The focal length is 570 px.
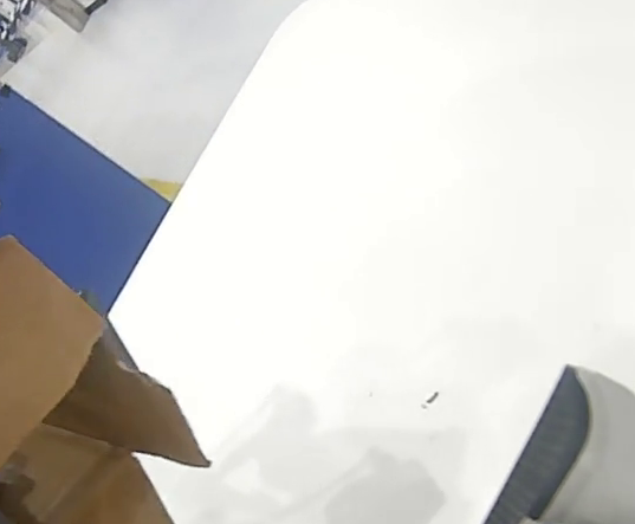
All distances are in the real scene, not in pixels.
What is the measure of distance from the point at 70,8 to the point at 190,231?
5.452m

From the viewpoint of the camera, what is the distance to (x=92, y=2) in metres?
5.286

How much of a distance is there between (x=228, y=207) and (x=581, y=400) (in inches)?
21.14

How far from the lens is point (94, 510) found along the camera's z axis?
0.529 feet

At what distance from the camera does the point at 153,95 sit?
327.1cm

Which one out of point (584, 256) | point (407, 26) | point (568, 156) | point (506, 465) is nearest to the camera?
point (506, 465)

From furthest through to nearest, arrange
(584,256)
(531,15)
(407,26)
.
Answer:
(407,26)
(531,15)
(584,256)

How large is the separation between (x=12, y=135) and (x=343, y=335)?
1.185 metres

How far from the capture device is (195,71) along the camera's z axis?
118.90 inches

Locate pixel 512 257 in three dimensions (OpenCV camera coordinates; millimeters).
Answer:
(112, 1, 355)

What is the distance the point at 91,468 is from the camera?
0.169 meters

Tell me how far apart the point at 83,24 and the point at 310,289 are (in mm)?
5732

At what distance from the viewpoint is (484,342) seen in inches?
13.10

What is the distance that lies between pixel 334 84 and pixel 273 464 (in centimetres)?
38.2

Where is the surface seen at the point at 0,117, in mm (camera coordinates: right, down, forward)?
(-702, -335, 1272)

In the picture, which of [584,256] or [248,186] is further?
[248,186]

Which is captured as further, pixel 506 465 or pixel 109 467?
pixel 506 465

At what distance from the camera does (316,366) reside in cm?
40.0

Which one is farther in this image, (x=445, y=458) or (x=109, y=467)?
(x=445, y=458)

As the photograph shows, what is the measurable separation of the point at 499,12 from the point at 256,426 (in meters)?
0.359

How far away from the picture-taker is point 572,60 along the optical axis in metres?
0.416

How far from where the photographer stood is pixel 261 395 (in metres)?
0.417

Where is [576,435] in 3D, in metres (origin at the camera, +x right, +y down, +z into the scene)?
(0.038, 0.026, 0.086)
